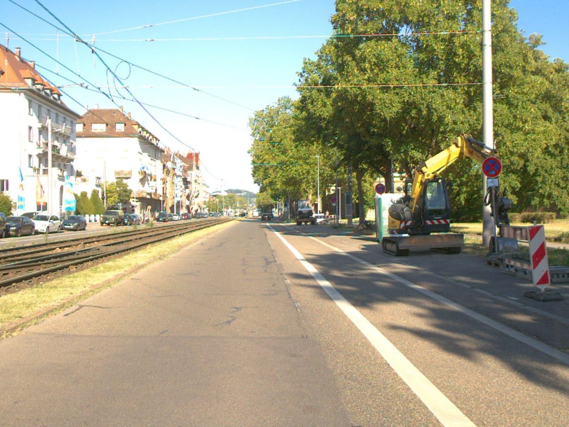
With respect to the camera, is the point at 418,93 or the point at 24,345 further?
the point at 418,93

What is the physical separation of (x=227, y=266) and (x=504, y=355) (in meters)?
11.5

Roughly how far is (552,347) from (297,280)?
738cm

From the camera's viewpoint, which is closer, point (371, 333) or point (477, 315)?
point (371, 333)

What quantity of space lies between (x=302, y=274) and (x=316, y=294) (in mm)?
3624

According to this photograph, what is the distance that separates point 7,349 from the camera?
282 inches

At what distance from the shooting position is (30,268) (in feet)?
55.2

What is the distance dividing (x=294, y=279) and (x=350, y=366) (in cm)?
847

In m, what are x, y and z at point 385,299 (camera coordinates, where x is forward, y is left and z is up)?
(12.14, -1.89, -1.53)

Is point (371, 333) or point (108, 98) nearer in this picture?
point (371, 333)

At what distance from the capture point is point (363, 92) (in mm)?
30049

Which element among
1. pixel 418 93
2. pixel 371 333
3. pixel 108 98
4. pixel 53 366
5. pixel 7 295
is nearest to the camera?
pixel 53 366

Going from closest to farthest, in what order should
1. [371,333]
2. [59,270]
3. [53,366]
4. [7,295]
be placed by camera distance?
[53,366], [371,333], [7,295], [59,270]

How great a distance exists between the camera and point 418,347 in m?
7.88

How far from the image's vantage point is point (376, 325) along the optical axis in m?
9.18

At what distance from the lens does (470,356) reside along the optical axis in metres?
7.39

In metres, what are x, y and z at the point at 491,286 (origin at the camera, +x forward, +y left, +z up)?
(13.68, -4.35, -1.46)

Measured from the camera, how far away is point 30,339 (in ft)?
25.2

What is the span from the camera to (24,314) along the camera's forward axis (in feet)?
29.3

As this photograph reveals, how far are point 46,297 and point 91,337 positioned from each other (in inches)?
125

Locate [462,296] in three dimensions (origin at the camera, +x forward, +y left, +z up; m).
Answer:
(12.78, -3.48, -1.54)

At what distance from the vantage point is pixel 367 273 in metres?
17.2

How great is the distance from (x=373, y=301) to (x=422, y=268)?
6.86 m
